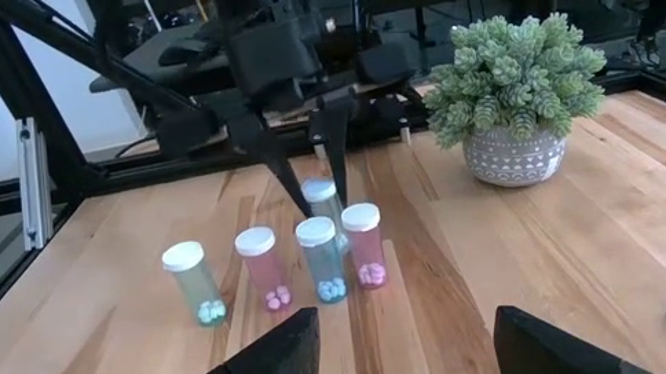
<question>Is the white cap near (361, 217) inside 100 millimetres of the manipulator's finger tips? Yes or no?</question>
<answer>no</answer>
<question>How long is a straight line from the fingertips to the grey patterned pot near (508, 162) (mm)? A rough figure will do. Just the number.</question>
<answer>317</answer>
